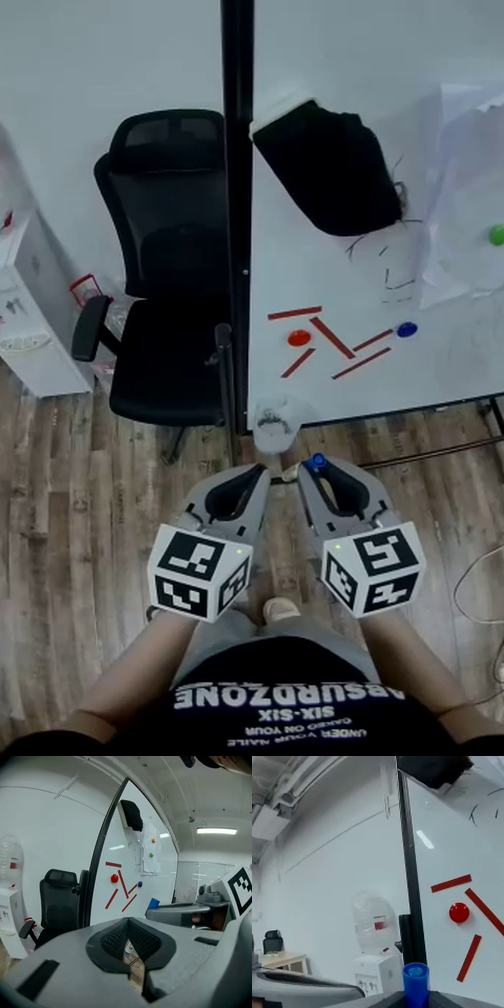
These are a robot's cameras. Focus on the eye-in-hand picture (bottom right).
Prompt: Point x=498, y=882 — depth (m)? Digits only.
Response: 0.18

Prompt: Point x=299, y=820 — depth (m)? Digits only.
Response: 2.77

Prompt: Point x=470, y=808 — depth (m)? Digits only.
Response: 0.22

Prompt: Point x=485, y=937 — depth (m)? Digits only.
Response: 0.18

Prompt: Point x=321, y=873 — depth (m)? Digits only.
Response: 2.10

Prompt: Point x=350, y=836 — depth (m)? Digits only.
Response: 1.82

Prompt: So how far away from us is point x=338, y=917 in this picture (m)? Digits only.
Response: 1.79

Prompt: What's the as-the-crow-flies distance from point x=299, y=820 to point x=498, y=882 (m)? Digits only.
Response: 3.20

